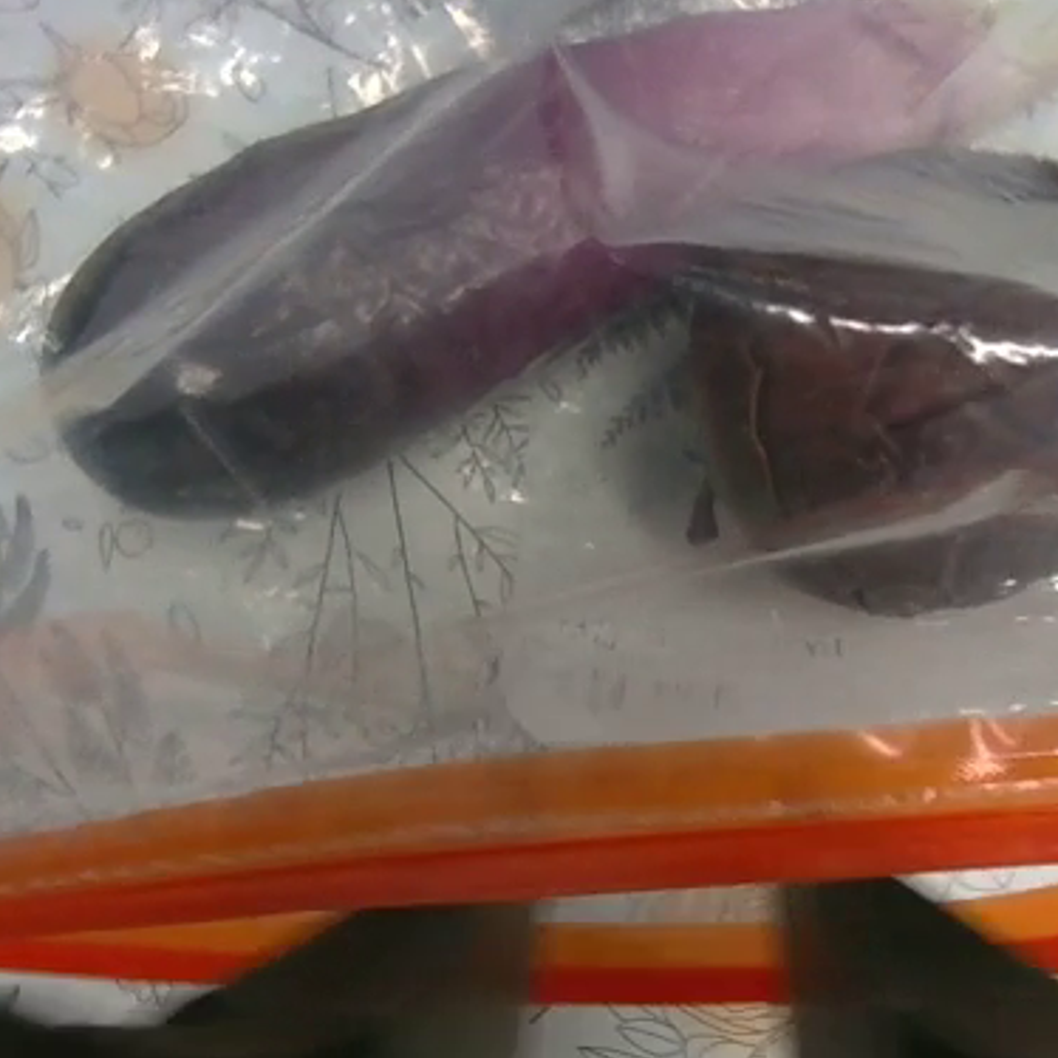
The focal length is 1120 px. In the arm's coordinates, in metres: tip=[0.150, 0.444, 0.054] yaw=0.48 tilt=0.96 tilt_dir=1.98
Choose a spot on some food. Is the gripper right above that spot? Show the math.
Food: pixel (881, 397)
Spot straight below the gripper: (655, 805)
Error right in the picture ≈ 0.028 m
Error up in the picture ≈ 0.053 m
Picture right, in the arm's axes = (cos(yaw), sin(yaw)) = (cos(0.48), sin(0.48)) = (0.887, 0.462)
Picture up, in the arm's axes = (-sin(yaw), cos(yaw)) = (-0.462, 0.887)
Move = error right × picture right + error up × picture up = 0.028 × (0.887, 0.462) + 0.053 × (-0.462, 0.887) = (0.000, 0.060) m
Target = tip + move = (0.150, 0.444) + (0.000, 0.060) = (0.150, 0.504) m
Length of the move = √(0.000² + 0.060²) = 0.060 m
Lined up (within 0.02 m)? 0.060 ≥ 0.02, so no
